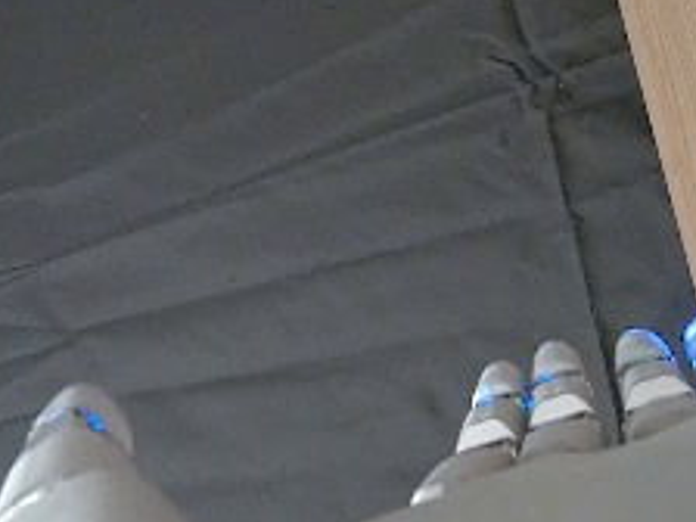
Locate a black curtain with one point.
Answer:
x=268, y=91
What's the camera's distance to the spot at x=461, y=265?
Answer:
641 mm
